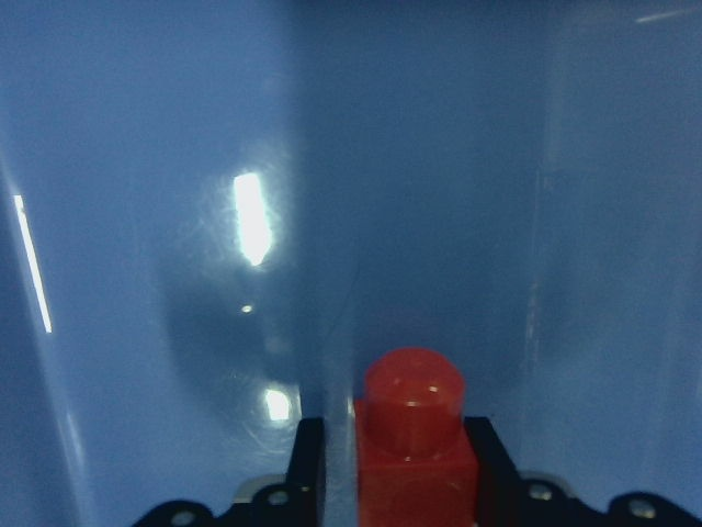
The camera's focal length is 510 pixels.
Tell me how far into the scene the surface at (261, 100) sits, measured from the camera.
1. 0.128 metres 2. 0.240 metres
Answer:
1. 0.128 metres
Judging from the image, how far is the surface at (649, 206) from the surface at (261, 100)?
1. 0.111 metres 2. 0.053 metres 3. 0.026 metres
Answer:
1. 0.111 metres
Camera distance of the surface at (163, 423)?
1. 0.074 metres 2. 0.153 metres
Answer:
2. 0.153 metres
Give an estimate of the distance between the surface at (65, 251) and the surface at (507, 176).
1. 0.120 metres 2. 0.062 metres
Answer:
1. 0.120 metres
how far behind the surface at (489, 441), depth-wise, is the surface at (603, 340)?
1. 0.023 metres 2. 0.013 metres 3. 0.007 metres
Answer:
1. 0.023 metres
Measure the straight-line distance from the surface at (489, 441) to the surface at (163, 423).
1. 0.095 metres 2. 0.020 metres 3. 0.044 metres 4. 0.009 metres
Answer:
1. 0.095 metres
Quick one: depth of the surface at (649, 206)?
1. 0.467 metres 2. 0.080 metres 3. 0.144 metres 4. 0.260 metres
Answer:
3. 0.144 metres
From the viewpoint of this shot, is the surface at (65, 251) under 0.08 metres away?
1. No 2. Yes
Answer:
1. No
